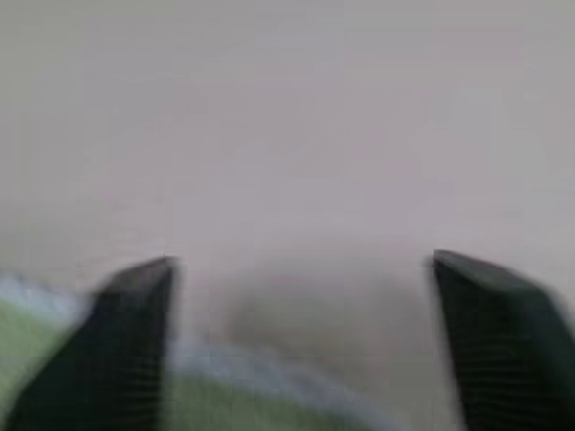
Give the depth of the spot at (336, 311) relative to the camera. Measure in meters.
It's 0.126 m away.
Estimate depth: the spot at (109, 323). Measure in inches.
Estimated at 2.9 in.
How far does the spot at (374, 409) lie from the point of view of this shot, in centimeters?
About 10.7 cm.
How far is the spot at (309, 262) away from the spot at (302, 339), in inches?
Straight line: 0.9 in.
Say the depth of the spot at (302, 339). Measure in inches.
Roughly 4.8 in.
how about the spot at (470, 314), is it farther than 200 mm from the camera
no
